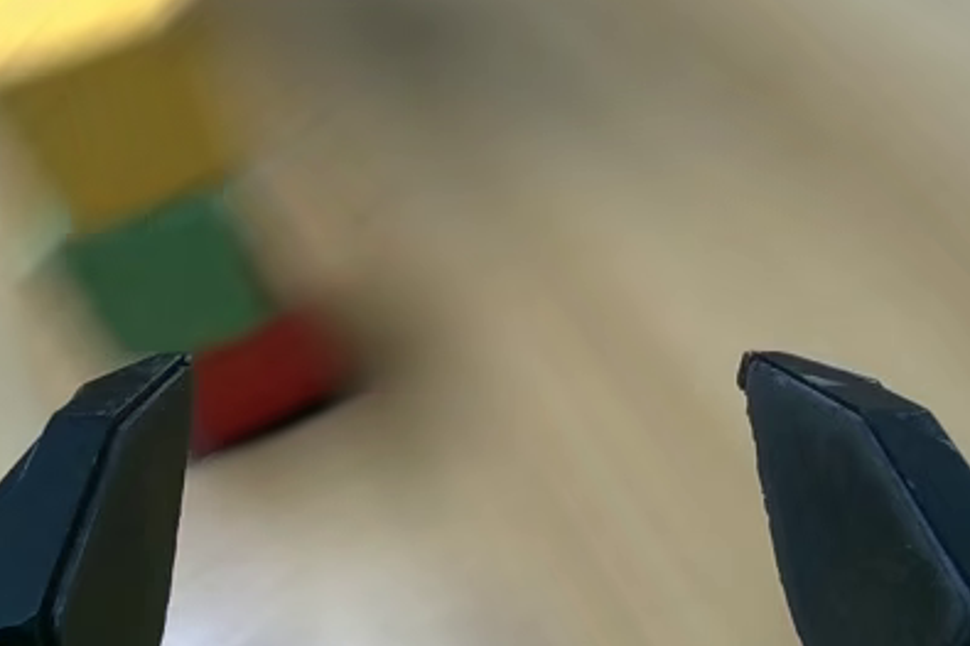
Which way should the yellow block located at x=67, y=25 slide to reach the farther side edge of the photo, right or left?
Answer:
right
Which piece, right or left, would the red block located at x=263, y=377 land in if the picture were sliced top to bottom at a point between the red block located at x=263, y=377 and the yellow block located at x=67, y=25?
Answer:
right
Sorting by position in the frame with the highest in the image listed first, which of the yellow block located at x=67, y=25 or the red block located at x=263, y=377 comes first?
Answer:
the yellow block
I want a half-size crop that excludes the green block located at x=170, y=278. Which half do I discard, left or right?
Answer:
left
